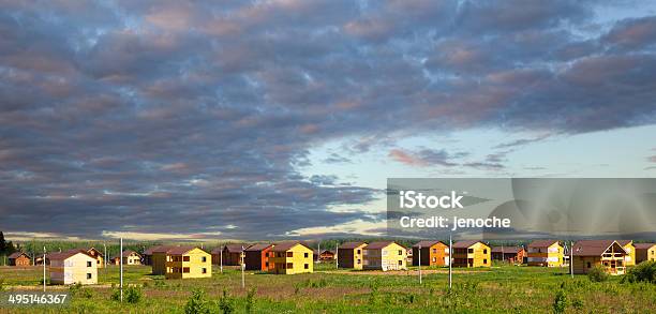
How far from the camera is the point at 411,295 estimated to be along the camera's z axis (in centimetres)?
4912

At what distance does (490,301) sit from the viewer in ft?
152

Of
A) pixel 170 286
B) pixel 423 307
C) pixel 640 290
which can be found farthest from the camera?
pixel 170 286

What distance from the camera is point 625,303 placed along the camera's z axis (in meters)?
44.1

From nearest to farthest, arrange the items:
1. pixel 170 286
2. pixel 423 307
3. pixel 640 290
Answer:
pixel 423 307 → pixel 640 290 → pixel 170 286

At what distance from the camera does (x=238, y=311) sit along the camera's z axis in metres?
42.1

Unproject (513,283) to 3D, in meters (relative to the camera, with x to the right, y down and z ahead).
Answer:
(18.99, 12.92, 66.50)

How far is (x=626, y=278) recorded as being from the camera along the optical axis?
69.5m

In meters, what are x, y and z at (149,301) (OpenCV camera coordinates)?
(-13.64, 11.06, 49.78)

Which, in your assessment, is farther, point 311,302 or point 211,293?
point 211,293

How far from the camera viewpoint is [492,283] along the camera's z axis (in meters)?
66.5

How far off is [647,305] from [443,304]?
1343 cm

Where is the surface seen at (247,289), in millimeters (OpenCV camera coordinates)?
(-7694, 12637, 61906)

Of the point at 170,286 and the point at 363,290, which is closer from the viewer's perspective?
the point at 363,290

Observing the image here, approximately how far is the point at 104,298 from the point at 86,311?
456 inches

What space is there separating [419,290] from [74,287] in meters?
37.4

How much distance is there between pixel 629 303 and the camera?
44.2 m

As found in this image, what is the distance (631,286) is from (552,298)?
15156mm

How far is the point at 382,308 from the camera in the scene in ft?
143

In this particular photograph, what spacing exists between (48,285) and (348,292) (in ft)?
137

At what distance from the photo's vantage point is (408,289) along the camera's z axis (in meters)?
58.9

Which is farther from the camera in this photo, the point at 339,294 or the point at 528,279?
the point at 528,279

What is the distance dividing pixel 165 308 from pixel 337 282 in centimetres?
3331
